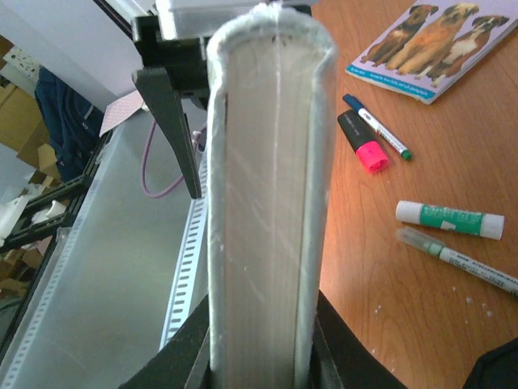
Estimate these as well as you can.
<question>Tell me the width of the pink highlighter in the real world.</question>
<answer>2.6 cm.</answer>
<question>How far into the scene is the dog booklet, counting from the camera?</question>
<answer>39.6 cm.</answer>
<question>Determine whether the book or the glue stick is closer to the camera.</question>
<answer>The book.</answer>
